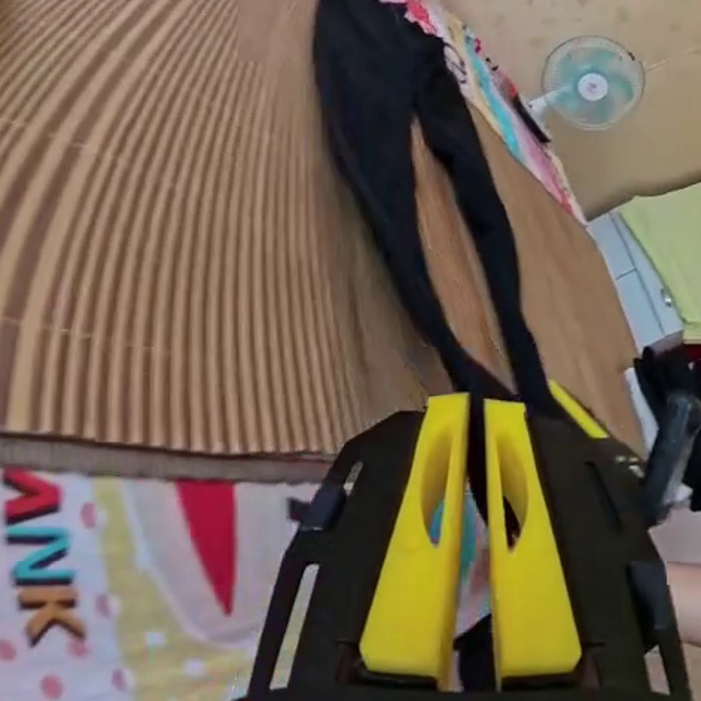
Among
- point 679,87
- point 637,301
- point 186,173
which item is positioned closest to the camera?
point 186,173

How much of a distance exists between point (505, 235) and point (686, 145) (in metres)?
2.308

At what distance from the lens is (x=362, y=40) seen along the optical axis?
669 mm

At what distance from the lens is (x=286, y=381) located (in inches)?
11.58

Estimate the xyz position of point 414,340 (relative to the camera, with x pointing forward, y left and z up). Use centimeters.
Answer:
(41.9, -6.3, 1.1)

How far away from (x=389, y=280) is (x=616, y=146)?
2.327 metres

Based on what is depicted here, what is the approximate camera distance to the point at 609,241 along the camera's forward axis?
2.295m

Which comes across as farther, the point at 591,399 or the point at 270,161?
the point at 591,399

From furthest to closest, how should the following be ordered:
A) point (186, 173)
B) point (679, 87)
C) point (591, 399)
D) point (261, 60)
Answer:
point (679, 87) → point (591, 399) → point (261, 60) → point (186, 173)

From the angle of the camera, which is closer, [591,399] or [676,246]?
[591,399]

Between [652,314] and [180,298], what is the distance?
99.60 inches

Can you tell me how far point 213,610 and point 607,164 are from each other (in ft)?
8.861

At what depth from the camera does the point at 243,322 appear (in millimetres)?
292

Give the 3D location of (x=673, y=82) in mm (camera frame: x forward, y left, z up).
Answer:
(1497, -1486, 1474)

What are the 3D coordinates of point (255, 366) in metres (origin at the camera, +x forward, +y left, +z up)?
(0.282, 0.063, -0.010)

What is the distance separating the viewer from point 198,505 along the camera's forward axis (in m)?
0.220

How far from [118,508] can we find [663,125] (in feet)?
8.924

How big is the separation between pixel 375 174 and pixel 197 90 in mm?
230

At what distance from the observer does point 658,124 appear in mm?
1739

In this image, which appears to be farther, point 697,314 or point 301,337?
point 697,314

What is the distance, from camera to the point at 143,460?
207mm

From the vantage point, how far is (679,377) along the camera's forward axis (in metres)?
0.945

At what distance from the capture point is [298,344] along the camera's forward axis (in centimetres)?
31.7
